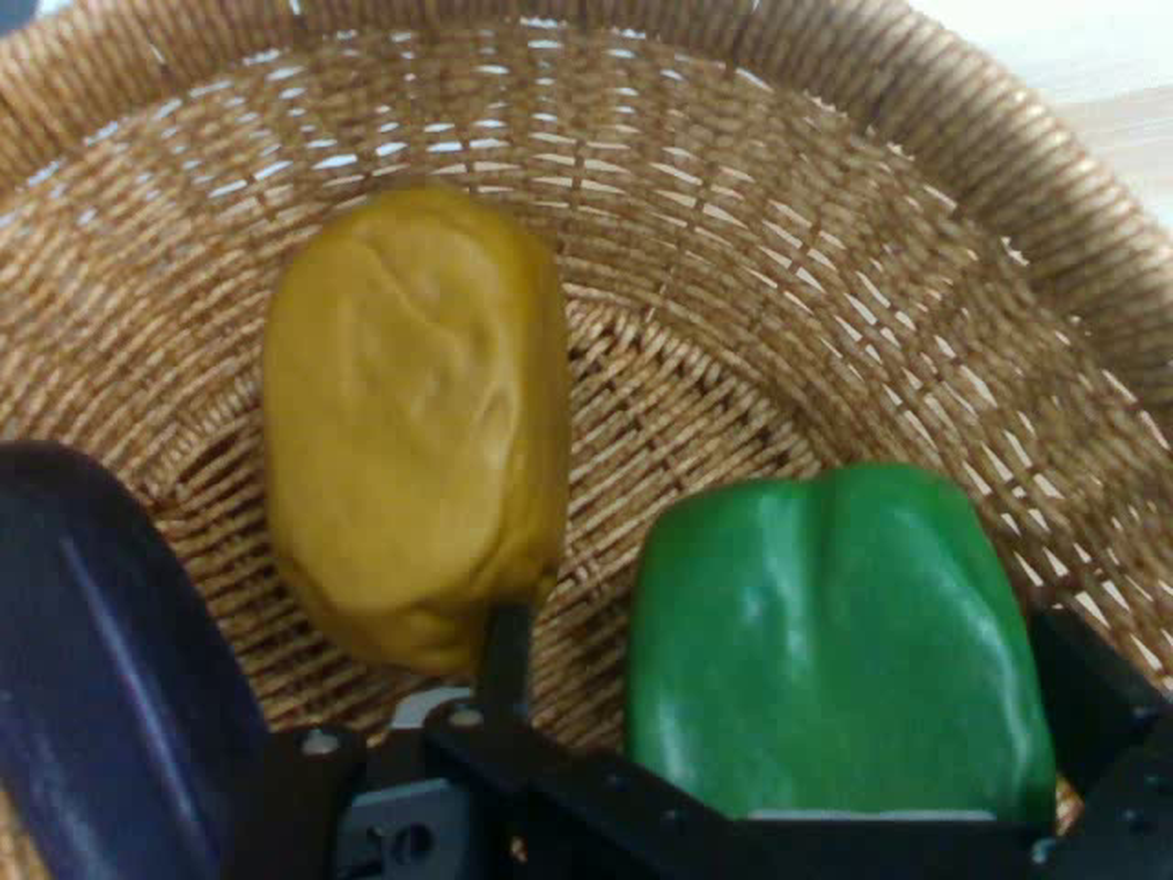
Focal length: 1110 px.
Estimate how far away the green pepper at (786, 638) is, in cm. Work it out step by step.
Real size ~ 5.8 cm
Opposite edges: (629, 625), (1034, 660)
Size in the image = sqrt((1034 - 629)**2 + (660 - 625)**2) = 407 px
Distance from the camera = focal length * real size / size in the image = 1110 * 5.8 / 407 = 15.8 cm
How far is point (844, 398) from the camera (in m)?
0.220
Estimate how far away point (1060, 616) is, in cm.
16.5
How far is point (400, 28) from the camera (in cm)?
20.6
